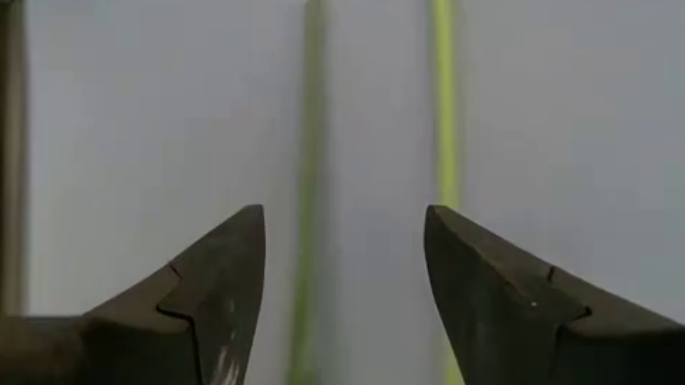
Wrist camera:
Query: Quick one: lateral offset from the jaws to the dark green stalk @ (310, 175)? Reply in plain English.
Result: 0.009 m left or so.
Query: Tell me how to nudge the arm so it's aiming right at the lighter stalk @ (444, 60). Reply in plain English.
Result: Approximately 0.031 m right and 0.032 m up.
